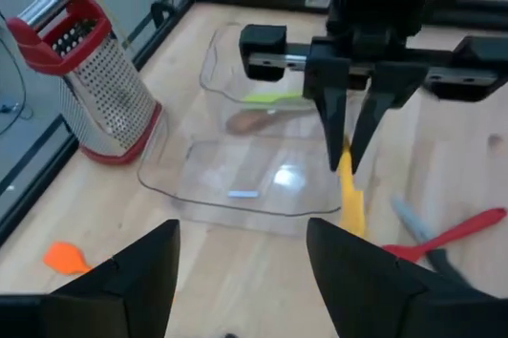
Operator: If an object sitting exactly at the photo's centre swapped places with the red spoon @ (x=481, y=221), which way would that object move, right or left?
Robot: right
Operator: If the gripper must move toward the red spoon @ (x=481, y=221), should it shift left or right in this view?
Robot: right
